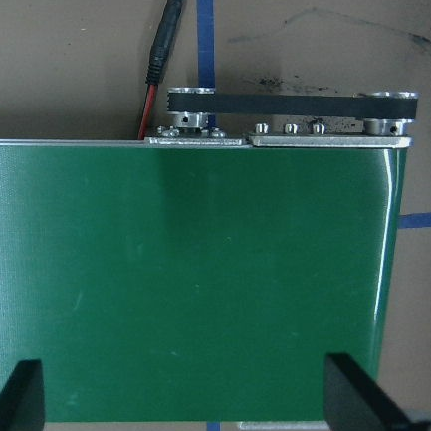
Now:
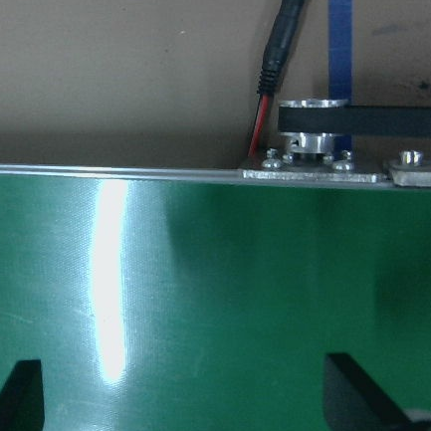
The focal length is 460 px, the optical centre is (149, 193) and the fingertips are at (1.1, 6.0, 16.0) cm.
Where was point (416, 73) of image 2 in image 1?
[257, 72]
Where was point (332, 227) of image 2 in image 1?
[214, 178]
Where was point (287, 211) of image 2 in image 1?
[182, 168]
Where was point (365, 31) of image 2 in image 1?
[223, 39]
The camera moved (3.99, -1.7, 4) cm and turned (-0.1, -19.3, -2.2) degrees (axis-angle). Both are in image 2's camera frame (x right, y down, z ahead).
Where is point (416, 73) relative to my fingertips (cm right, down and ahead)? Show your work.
Match in image 1: (257, 72)
Lens distortion: small
With the camera's turn undone = (257, 72) rotated by (0.1, 19.3, 2.2) degrees = (448, 60)
Shift in x = 448 - 416 = 32 px
Pixels from centre = 448 - 149 = 299 px
Depth = (focal length * move right - pixels from centre * move ahead) / shift = (460 * 3.99 - 299 * 4) / 32 = (1835.4 - 1196) / 32 = 639.4 / 32 = 20.0 cm
Right of the camera = (x - centre x) * depth / focal length = (416 - 149) * 20.0 / 460 = 11.6 cm
Down from the camera = (y - centre y) * depth / focal length = (73 - 193) * 20.0 / 460 = -5.2 cm
From the fingertips = (right, down, depth) - fingertips = (11.6, -5.2, 20.0) - (1.1, 6.0, 16.0) = (10.5, -11.2, 4.0) cm
Would closing now pinch that exact spot? no
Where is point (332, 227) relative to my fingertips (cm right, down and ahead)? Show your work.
Match in image 1: (214, 178)
Lens distortion: small
With the camera's turn undone = (214, 178) rotated by (0.1, 19.3, 2.2) degrees = (387, 181)
Shift in x = 387 - 332 = 55 px
Pixels from centre = 387 - 149 = 238 px
Depth = (focal length * move right - pixels from centre * move ahead) / shift = (460 * 3.99 - 238 * 4) / 55 = (1835.4 - 952) / 55 = 883.4 / 55 = 16.1 cm
Right of the camera = (x - centre x) * depth / focal length = (332 - 149) * 16.1 / 460 = 6.4 cm
Down from the camera = (y - centre y) * depth / focal length = (227 - 193) * 16.1 / 460 = 1.2 cm
From the fingertips = (right, down, depth) - fingertips = (6.4, 1.2, 16.1) - (1.1, 6.0, 16.0) = (5.3, -4.8, 0.1) cm
Would closing now pinch that exact spot? no
